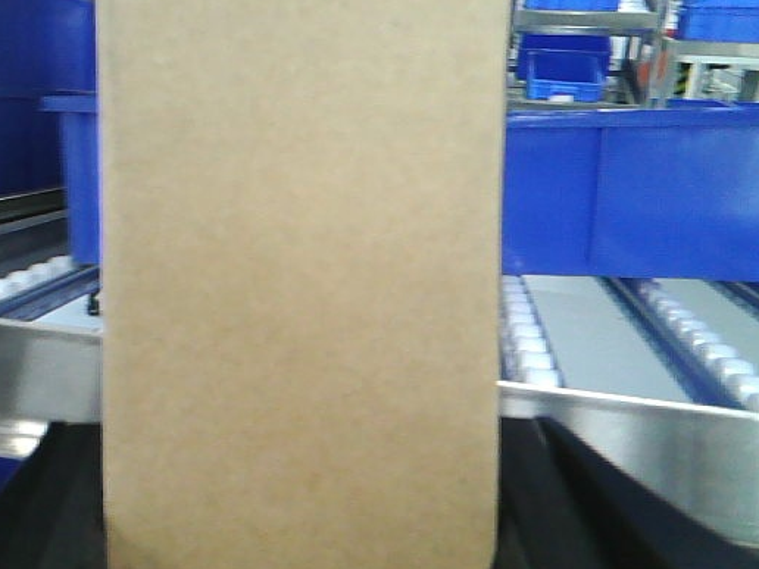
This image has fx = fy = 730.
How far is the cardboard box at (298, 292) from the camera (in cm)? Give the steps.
Real size ≈ 4.7 cm
Opposite edges: (103, 292), (499, 292)
Apparent size = 499 - 103 = 396 px
Distance from the camera = focal length * real size / apparent size = 730 * 4.7 / 396 = 8.7 cm
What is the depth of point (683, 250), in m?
0.737
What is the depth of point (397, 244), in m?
0.085
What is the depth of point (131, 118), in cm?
8.5
